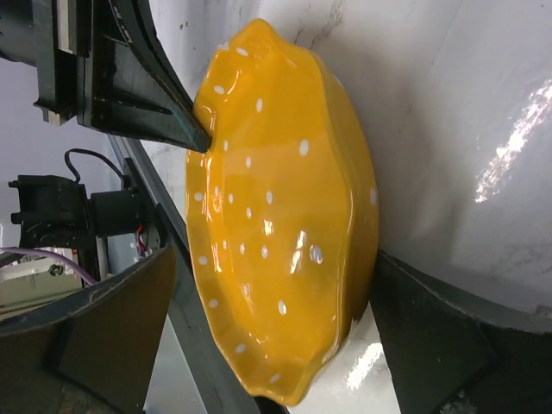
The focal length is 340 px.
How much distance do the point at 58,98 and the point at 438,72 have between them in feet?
0.68

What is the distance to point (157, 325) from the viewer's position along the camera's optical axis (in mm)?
125

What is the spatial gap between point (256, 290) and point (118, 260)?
62.3 centimetres

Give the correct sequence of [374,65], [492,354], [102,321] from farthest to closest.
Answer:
[374,65]
[102,321]
[492,354]

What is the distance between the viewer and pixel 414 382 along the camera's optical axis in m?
0.10

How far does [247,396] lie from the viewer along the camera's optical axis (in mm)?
273

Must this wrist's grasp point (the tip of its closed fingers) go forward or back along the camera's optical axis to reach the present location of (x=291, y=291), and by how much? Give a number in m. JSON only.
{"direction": "forward", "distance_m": 0.026}

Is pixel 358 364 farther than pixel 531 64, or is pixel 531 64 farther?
pixel 358 364

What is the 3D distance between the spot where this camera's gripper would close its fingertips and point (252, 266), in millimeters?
63

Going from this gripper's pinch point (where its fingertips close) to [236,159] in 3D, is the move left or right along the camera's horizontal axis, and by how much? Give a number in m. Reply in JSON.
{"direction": "left", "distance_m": 0.022}

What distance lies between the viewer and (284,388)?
164mm

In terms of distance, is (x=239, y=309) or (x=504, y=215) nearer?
(x=504, y=215)

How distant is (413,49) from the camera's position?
0.12 m

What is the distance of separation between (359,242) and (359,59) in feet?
0.27

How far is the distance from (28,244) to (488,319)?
0.45 m

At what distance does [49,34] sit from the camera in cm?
18.1

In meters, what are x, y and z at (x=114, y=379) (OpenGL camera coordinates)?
(-0.044, -0.047, -0.092)

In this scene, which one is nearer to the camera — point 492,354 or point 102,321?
point 492,354

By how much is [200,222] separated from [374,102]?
16.3 cm

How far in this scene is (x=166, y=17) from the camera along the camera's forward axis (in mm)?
336

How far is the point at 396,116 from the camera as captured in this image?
0.13m

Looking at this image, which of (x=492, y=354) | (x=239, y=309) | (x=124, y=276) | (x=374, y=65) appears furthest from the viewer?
(x=239, y=309)

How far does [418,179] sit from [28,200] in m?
0.42

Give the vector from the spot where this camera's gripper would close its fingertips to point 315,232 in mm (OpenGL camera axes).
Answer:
(21, 9, -7)

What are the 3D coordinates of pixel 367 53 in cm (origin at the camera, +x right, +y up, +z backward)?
(3.9, 6.4, -14.0)

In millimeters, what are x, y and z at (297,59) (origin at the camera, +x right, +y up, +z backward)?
(9, 62, -140)

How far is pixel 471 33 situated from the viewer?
10.6 centimetres
